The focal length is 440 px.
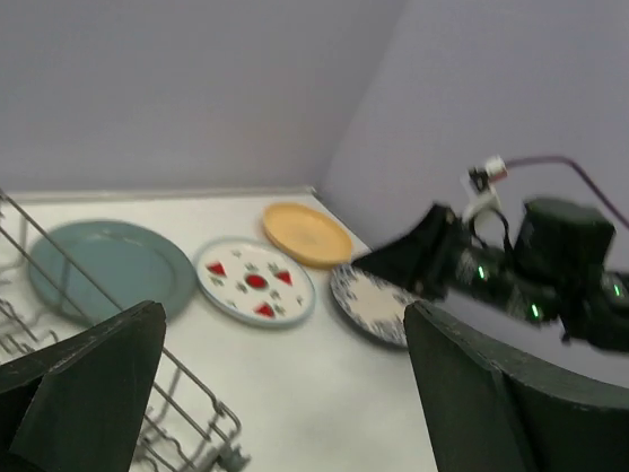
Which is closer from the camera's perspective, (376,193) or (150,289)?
(150,289)

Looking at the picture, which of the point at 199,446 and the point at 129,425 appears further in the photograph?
the point at 199,446

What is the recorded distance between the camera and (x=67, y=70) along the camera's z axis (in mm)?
618

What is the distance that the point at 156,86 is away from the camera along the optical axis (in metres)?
0.718

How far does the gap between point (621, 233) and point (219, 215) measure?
0.696m

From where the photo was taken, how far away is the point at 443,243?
455 mm

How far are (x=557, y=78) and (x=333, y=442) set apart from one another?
2.300ft

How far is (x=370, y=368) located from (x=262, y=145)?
52.2 cm

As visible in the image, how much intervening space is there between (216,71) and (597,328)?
674 millimetres

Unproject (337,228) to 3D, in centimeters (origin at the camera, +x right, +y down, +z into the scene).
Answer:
(4.8, -1.5, 96.8)

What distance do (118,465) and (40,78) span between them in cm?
65.5

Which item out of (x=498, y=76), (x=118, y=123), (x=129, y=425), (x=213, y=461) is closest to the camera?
(x=129, y=425)

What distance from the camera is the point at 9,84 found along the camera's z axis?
583mm

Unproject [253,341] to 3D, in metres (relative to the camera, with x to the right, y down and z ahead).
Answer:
(-0.087, 0.150, 0.621)

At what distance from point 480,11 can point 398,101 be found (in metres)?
0.228

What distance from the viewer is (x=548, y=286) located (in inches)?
16.33

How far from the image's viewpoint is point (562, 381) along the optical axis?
3.02 inches

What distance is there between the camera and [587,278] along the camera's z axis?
40.2 centimetres

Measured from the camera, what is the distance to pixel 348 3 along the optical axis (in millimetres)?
858

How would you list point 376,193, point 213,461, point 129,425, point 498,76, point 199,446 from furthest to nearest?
point 376,193
point 498,76
point 199,446
point 213,461
point 129,425

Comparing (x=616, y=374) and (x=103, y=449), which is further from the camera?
(x=616, y=374)

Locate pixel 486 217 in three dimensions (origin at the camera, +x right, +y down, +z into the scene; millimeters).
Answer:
(183, -20, 479)

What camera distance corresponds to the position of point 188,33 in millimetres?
698
